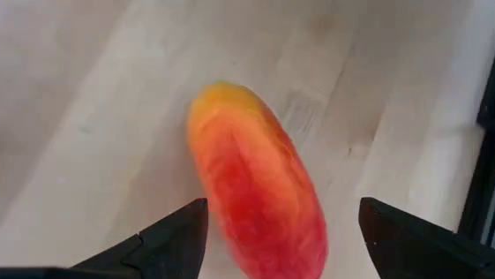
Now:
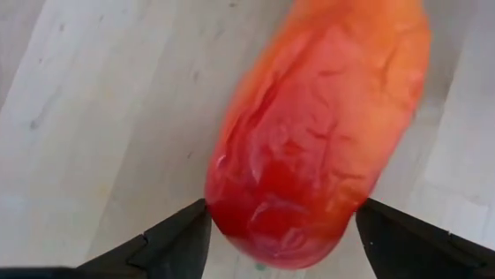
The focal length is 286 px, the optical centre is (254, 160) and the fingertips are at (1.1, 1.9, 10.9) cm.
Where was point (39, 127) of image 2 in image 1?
[88, 131]
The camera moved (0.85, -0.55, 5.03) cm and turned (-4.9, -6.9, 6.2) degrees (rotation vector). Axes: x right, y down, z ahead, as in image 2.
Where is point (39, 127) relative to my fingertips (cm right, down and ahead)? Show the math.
In image 1: (88, 131)
Lens distortion: small
Corrected for the turn = (88, 131) rotated by (4.9, 6.9, -6.2) degrees = (127, 124)
Parallax in x = 127 - 39 = 88 px
Pixels from centre = 127 - 254 = -127 px
Depth = (focal length * move right - pixels from centre * move ahead) / parallax = (286 * 0.85 - (-127) * 5.03) / 88 = (243.1 - (-638.81)) / 88 = 881.91 / 88 = 10.0 cm
Right of the camera = (x - centre x) * depth / focal length = (39 - 254) * 10.0 / 286 = -7.5 cm
Down from the camera = (y - centre y) * depth / focal length = (127 - 160) * 10.0 / 286 = -1.2 cm
Offset = (right, down, depth) - fingertips = (-7.5, -1.2, 10.0) - (1.1, 1.9, 10.9) = (-8.6, -3.1, -0.9) cm
Between the fingers? no
